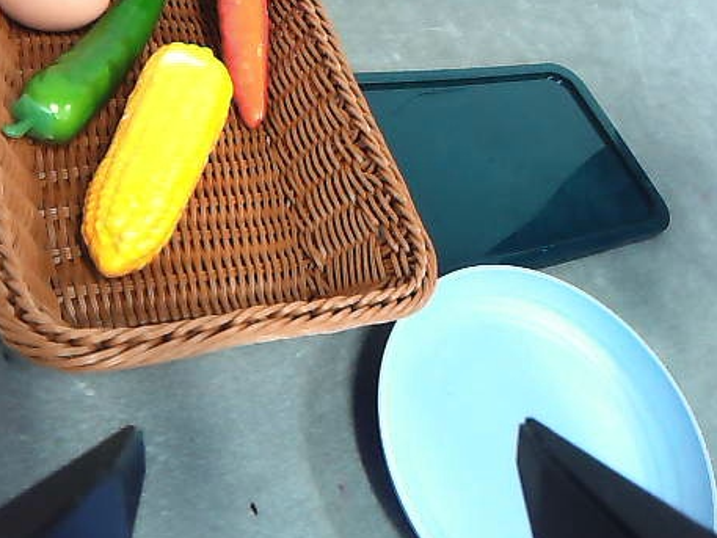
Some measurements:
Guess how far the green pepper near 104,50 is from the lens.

The estimated depth of the green pepper near 104,50 from the camera is 36.1 centimeters.

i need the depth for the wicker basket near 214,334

Seen from the camera, the wicker basket near 214,334 lies at a depth of 27.6 centimeters.

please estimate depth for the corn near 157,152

Seen from the camera, the corn near 157,152 lies at a depth of 32.0 centimeters.

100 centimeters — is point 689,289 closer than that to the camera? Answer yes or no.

yes

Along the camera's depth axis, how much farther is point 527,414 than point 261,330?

From the viewpoint, point 527,414 is farther than point 261,330 by approximately 11.1 centimeters.

